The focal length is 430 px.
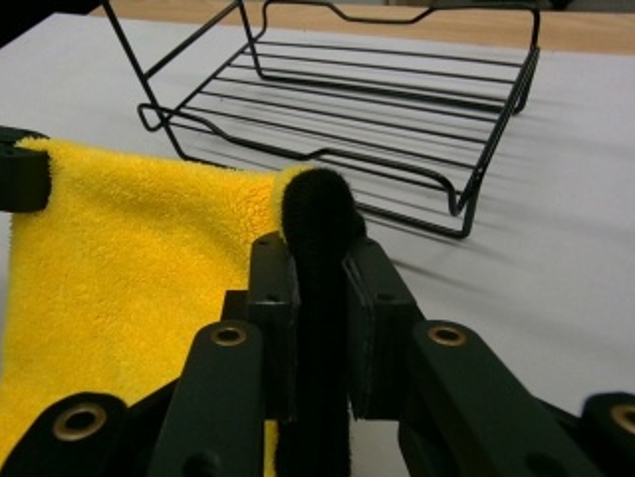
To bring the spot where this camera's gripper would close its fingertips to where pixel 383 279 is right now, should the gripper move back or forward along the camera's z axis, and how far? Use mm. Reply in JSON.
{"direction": "back", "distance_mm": 40}

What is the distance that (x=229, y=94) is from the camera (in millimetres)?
348

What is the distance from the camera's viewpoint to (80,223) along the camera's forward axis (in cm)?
15.1

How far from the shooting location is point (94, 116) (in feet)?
1.19

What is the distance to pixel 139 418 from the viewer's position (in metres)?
0.05

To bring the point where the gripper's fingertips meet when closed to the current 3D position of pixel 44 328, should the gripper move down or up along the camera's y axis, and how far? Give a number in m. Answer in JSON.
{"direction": "down", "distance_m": 0.029}

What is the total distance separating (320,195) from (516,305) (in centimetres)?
15.0

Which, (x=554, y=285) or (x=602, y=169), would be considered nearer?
(x=554, y=285)

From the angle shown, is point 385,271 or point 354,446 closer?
point 385,271

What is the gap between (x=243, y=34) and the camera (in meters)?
0.41

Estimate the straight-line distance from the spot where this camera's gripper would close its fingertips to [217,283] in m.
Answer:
0.03

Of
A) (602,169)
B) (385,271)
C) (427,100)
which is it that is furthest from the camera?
(427,100)

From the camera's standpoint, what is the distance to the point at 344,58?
354 millimetres

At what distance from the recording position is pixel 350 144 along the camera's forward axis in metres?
0.28

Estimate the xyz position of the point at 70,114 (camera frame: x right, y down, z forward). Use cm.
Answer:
(-22.7, -11.4, 37.5)

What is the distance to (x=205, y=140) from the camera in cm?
31.3

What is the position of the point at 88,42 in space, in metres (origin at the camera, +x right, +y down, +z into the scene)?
(-0.267, -0.229, 0.477)

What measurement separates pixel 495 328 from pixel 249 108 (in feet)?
0.77

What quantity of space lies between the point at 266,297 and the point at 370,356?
19mm

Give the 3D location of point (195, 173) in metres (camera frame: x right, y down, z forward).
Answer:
(-0.035, -0.018, 0.121)

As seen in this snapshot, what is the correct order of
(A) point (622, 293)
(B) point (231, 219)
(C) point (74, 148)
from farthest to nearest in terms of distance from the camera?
(A) point (622, 293), (C) point (74, 148), (B) point (231, 219)

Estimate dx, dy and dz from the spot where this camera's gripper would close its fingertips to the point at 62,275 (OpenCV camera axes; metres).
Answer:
(-0.094, 0.008, 0.042)

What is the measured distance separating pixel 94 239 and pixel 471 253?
0.555 ft

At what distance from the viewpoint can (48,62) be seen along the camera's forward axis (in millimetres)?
458

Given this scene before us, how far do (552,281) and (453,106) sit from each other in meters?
0.14

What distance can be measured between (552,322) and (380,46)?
0.854 ft

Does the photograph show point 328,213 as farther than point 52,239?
No
